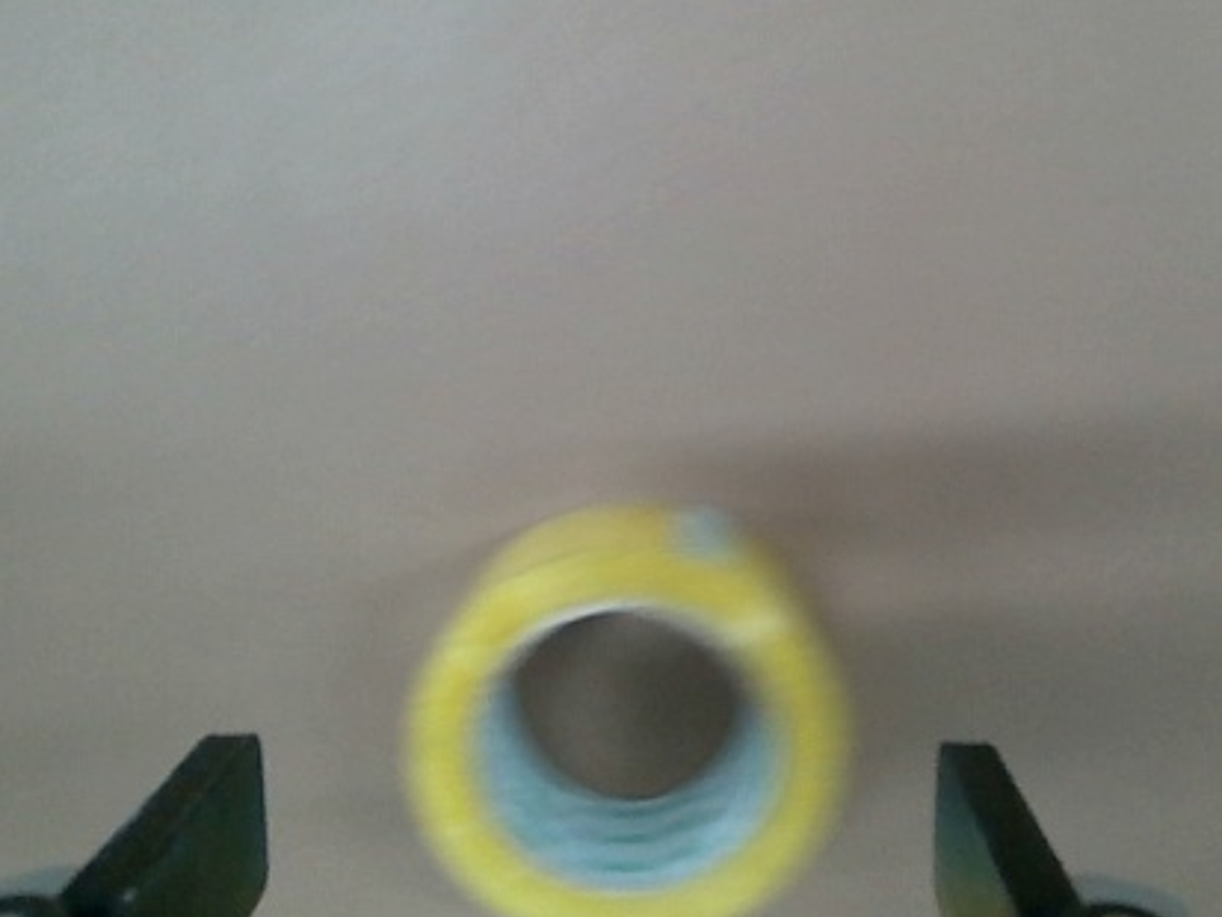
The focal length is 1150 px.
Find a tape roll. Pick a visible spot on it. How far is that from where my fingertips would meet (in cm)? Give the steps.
Where the fingertips would meet: pixel (612, 770), depth: about 16.4 cm
Tape roll: pixel (593, 868), depth: about 30.0 cm
Ahead = object depth - fingertip depth = 30.0 - 16.4 = 13.6 cm
Right of the fingertips: about -1.4 cm
Down from the fingertips: about 7.5 cm
Total distance = sqrt(ahead^2 + right^2 + down^2) = sqrt(13.6^2 + (-1.4)^2 + 7.5^2) = 15.6 cm
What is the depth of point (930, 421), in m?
0.339
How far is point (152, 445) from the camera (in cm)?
33.8
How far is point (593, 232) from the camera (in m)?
0.335
